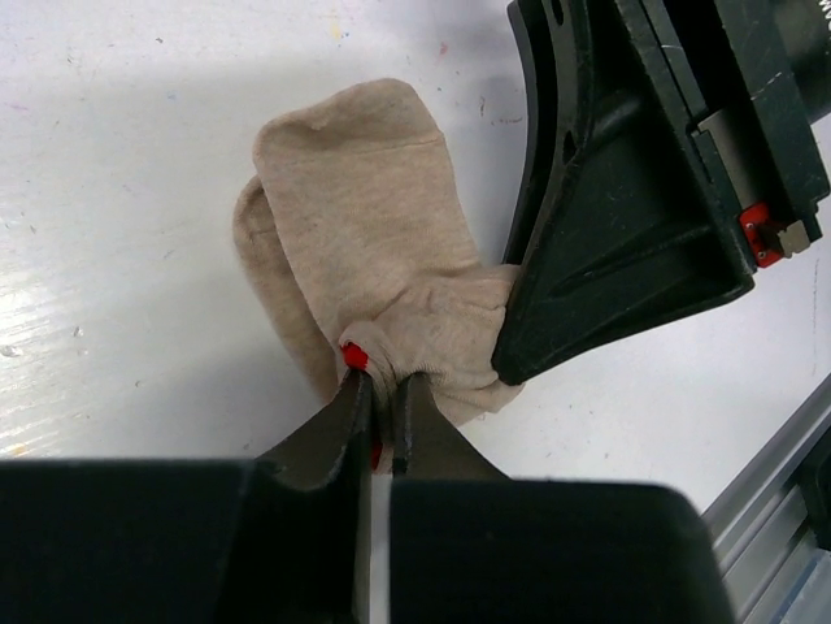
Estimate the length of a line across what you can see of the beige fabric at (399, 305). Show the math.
True span ≈ 10.8 cm
Edge pixels: (294, 112), (462, 421)
Span in the image = √((462 - 294)² + (421 - 112)²) = 352 px
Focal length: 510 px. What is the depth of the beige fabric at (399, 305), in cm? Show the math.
Distance = focal length · true span / span in the image = 510 · 10.8 / 352 = 15.6 cm
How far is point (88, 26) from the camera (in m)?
0.140
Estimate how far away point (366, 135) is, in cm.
15.9
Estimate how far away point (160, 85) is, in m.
0.148
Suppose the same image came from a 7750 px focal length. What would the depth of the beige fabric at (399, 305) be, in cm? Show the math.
Distance = focal length · true span / span in the image = 7750 · 10.8 / 352 = 237.8 cm
